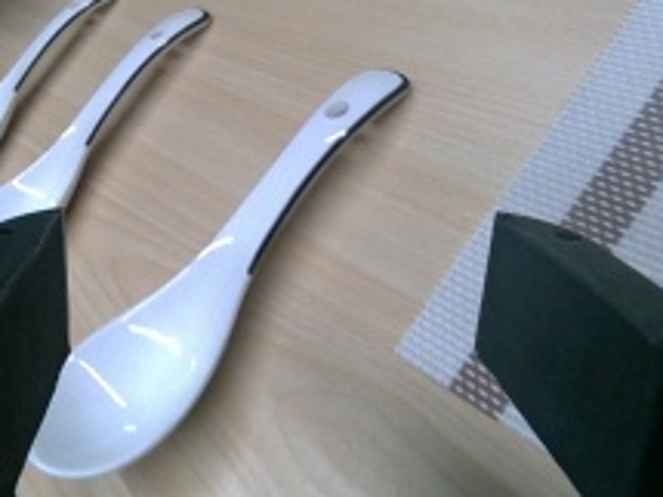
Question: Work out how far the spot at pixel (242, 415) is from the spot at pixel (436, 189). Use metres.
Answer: Straight line: 0.070 metres.

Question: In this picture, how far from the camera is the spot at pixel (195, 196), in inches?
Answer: It's 8.0 inches away.

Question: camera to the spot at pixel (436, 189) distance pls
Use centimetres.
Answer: It's 16.6 centimetres away.

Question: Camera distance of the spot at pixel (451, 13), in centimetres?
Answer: Estimated at 19.0 centimetres.

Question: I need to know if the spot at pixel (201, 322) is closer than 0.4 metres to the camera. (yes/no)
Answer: yes

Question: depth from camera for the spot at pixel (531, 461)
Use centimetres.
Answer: I'd say 13.1 centimetres.

